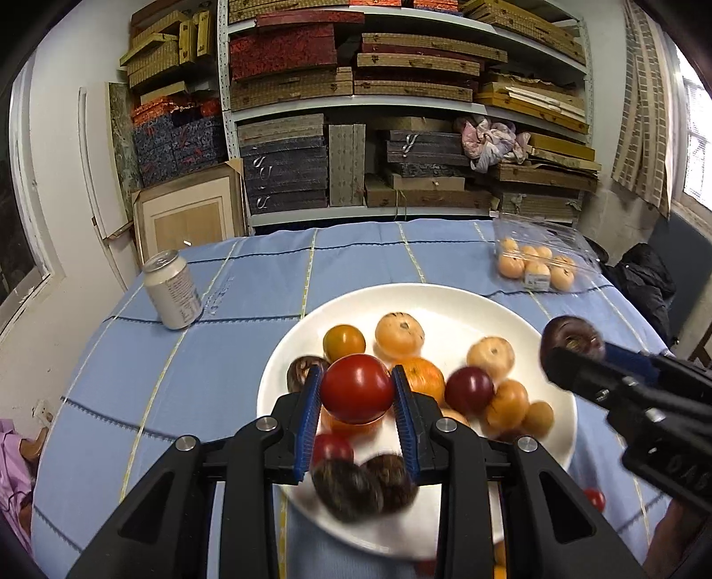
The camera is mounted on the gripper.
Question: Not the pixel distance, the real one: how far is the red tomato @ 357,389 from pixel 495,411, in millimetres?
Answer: 130 mm

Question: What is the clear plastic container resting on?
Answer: The table with the blue cloth

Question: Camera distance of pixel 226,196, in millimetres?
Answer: 1032 mm

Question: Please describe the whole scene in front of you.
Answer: A table with a blue cloth holds a white plate of round produce in red, orange, brown and dark purple, along with a can and a clear plastic container. My gripper is holding a shiny red tomato above the plate, and another gripper on the right holds a dark round item. Behind the table, metal shelves are stacked with flat boxes and cases.

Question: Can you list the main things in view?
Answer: Gripper, tomatoes, plate, can, clear plastic box, blue tablecloth, shelves, boxes, curtain

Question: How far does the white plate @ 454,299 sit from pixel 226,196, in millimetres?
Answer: 1108 mm

